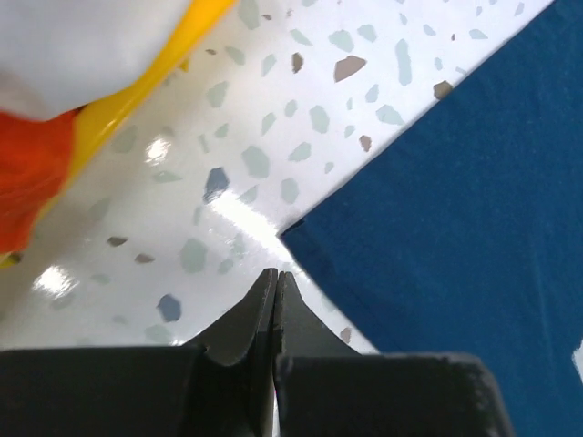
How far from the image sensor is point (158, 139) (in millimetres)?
191

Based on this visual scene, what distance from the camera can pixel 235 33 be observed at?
0.204m

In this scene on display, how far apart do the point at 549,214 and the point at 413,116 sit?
160mm

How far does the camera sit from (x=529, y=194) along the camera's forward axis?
29.3 cm

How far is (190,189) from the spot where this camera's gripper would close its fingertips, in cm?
8.3

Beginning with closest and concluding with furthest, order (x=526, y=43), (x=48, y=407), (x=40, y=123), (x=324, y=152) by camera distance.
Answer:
(x=48, y=407), (x=40, y=123), (x=324, y=152), (x=526, y=43)

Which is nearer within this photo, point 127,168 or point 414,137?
point 127,168

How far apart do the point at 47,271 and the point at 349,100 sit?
0.648 feet

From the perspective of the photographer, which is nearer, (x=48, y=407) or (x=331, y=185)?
(x=48, y=407)

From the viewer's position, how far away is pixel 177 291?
0.196 metres

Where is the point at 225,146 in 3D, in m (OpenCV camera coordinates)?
(-0.041, -0.043, 0.204)

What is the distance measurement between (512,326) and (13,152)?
0.338m

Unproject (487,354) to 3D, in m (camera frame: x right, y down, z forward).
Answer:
(0.152, 0.106, 0.281)

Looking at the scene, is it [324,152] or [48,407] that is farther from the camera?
[324,152]

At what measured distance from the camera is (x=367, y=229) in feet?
0.783

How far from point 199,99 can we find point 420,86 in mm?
156

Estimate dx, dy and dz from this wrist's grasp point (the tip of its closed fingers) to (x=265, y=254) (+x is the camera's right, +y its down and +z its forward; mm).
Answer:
(-11, -5, 66)

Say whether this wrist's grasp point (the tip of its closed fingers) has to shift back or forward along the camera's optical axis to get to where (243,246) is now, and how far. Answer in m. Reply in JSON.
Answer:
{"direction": "forward", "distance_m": 0.061}

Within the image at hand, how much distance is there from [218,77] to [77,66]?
0.395 feet

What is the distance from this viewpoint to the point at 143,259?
190 millimetres

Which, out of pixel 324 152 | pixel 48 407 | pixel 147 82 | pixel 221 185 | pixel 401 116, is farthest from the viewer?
pixel 401 116

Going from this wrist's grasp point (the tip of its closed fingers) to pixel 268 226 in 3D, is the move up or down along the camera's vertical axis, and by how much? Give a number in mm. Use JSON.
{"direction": "up", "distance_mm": 22}

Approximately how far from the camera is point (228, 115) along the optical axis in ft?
0.669

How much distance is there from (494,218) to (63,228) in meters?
0.292

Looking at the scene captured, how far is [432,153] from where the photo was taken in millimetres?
256

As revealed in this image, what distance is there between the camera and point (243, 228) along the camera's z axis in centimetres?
20.9

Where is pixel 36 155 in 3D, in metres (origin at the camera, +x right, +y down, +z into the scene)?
(-0.077, -0.020, 0.104)
